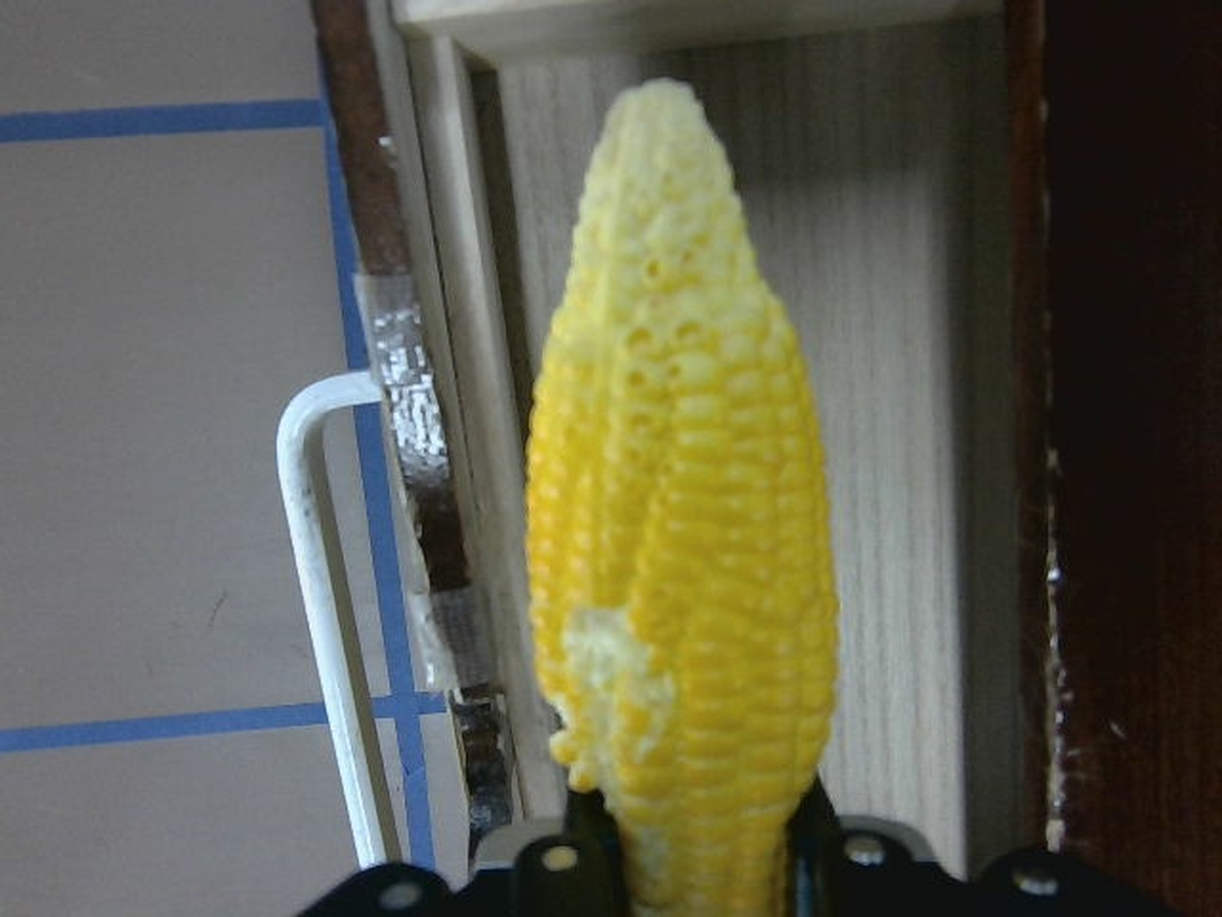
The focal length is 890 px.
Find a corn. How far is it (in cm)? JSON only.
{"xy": [678, 574], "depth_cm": 10.9}
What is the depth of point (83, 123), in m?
0.324
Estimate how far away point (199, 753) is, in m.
0.377
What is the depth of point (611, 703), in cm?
11.3
